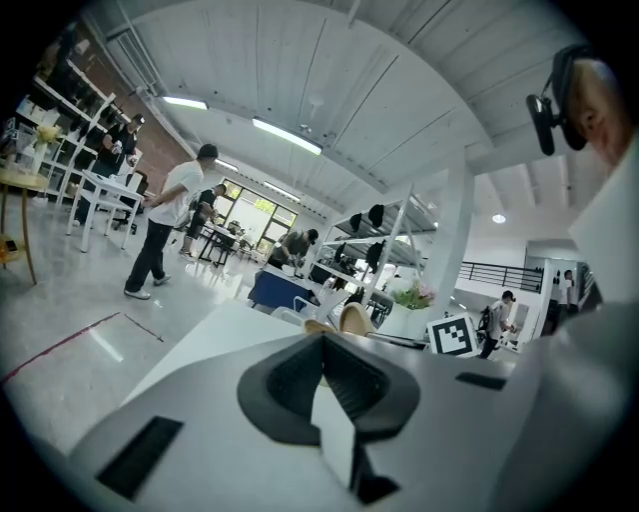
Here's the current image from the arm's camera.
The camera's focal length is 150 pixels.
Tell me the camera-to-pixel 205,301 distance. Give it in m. 1.58
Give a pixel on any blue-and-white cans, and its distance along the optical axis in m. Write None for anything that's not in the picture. None
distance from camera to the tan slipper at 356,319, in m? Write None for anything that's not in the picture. 0.33
